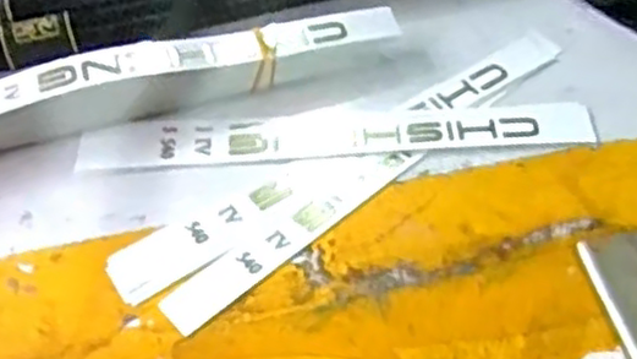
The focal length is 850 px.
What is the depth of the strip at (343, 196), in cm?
37.6
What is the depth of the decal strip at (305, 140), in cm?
38.5
